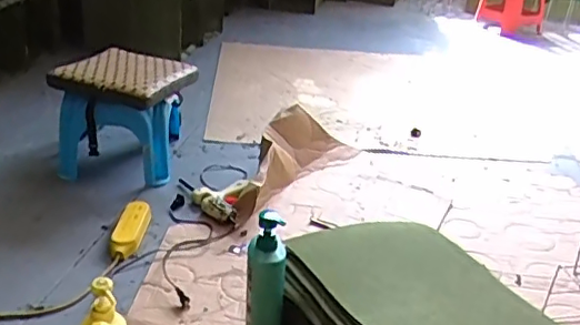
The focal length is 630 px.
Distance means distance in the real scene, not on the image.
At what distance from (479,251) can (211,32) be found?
1751mm

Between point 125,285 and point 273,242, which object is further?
point 125,285

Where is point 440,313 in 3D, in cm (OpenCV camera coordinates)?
(24.4, 24.5, 102.7)

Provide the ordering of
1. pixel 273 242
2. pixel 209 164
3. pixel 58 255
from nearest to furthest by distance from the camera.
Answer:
1. pixel 273 242
2. pixel 58 255
3. pixel 209 164

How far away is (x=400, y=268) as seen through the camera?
3.735ft

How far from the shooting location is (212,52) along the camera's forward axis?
2.587 m

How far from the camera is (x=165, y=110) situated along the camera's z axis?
157.1 cm

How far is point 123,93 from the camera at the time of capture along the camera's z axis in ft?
4.870

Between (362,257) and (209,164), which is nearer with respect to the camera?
(362,257)

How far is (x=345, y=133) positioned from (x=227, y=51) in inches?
30.19

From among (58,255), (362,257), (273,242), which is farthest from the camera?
(58,255)

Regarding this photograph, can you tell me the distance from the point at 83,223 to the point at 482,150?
120.7 cm

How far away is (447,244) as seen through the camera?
121.4 centimetres

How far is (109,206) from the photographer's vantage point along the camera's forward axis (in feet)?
4.835

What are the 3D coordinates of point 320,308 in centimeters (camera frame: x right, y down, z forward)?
(5.1, 24.6, 105.8)

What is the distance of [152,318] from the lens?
1.151m

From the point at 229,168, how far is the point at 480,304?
85.2 cm

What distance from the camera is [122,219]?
4.583 feet

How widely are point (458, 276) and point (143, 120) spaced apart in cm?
82.0

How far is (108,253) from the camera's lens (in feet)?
4.317

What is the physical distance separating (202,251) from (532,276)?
0.720 meters

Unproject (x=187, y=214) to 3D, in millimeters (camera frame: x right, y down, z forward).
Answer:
(-245, 124, 1503)
